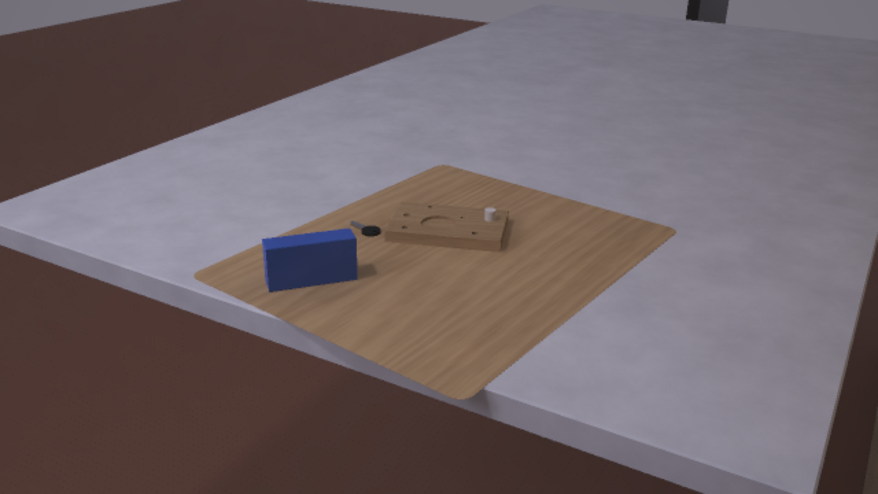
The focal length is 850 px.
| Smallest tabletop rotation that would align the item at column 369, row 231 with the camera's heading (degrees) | 55 |
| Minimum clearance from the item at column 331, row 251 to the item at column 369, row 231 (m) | 0.079 |
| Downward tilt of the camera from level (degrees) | 26 |
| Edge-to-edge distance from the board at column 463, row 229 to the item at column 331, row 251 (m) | 0.072 |
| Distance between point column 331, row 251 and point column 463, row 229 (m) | 0.166 |
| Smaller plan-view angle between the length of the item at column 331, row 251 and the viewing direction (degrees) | 71 |
